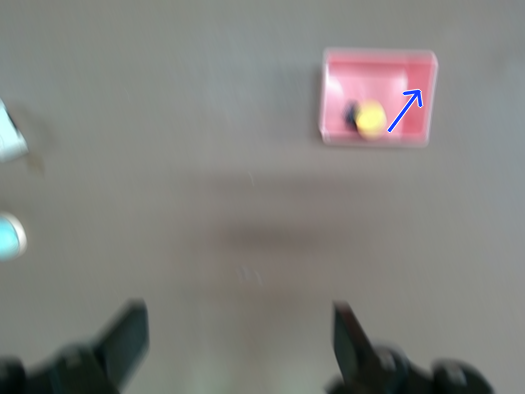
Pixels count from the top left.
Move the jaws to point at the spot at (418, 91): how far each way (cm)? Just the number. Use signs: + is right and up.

(+22.9, +17.5)

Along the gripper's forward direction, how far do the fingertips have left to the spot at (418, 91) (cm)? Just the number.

29.6

